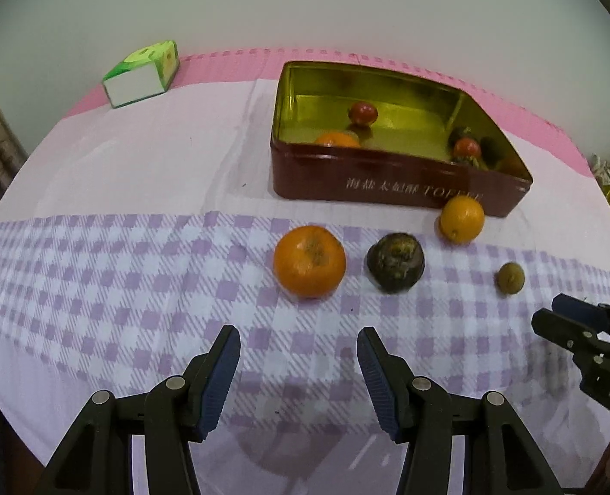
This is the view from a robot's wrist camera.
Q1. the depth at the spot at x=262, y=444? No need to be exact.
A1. Depth: 11 centimetres.

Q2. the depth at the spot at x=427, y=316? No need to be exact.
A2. Depth: 16 centimetres.

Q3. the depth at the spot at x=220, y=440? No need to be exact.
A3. Depth: 11 centimetres.

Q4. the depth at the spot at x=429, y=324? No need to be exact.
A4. Depth: 15 centimetres.

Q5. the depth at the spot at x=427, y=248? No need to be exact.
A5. Depth: 18 centimetres.

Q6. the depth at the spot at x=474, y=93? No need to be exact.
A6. Depth: 37 centimetres.

